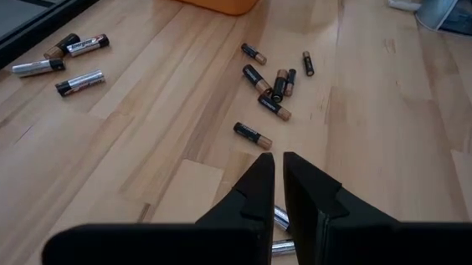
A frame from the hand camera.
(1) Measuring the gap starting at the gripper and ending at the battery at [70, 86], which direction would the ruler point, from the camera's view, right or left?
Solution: left
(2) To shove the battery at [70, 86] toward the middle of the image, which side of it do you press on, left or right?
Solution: left
